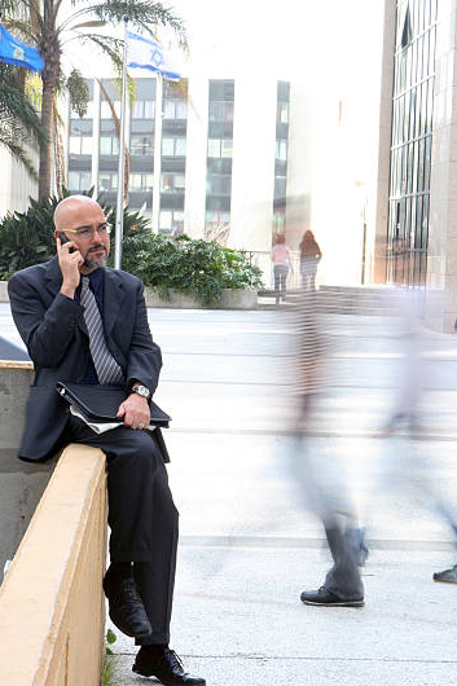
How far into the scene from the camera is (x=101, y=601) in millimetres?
3383

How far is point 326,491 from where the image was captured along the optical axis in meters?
4.52

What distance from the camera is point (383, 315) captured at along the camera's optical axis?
472cm

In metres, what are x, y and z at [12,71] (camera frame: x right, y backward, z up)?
(-6.15, -31.92, 7.72)

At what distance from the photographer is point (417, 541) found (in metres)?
5.28

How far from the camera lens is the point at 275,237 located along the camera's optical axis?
8.83ft

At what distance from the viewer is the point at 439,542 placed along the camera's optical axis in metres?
5.28

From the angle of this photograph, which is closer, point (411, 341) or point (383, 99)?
point (411, 341)

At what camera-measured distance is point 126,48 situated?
31.0m

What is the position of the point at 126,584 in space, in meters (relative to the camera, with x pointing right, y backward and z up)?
(-0.31, -3.37, -0.73)

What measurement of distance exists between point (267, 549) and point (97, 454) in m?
1.83

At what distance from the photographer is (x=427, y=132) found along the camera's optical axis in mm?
27377

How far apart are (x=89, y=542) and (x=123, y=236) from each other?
27.0 meters

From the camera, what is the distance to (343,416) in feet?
30.2

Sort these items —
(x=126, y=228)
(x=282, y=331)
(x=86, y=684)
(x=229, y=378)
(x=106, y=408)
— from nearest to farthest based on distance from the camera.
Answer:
(x=86, y=684) → (x=106, y=408) → (x=282, y=331) → (x=229, y=378) → (x=126, y=228)

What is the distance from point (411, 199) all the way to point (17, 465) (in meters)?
27.0

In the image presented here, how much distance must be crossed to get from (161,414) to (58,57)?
29.9 m

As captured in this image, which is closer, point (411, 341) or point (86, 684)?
point (86, 684)

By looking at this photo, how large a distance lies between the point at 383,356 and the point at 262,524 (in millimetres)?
1283

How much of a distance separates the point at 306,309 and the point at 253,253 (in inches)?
1145

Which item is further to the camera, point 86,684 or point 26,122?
point 26,122

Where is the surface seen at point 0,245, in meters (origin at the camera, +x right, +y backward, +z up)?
(-5.95, -29.33, 2.55)

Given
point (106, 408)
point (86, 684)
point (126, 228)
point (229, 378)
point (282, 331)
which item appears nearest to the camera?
point (86, 684)
